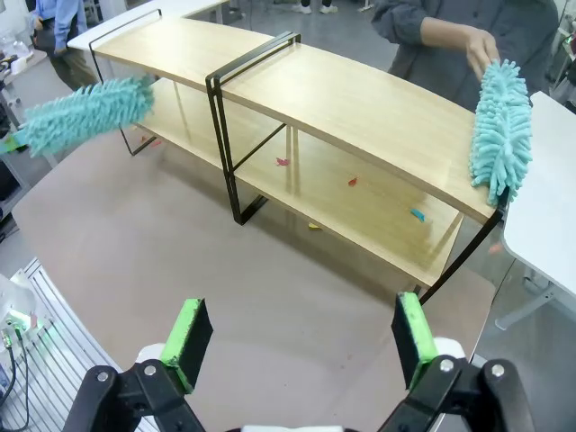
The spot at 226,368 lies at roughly 53.4 cm from the camera.
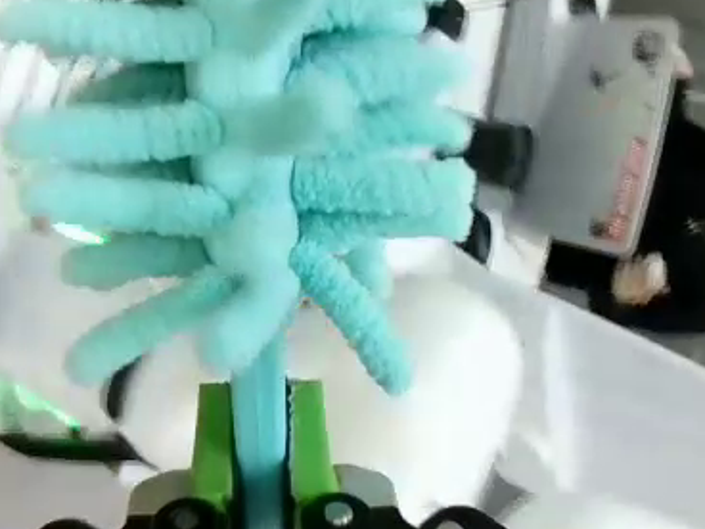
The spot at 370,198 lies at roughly 10.6 cm from the camera.
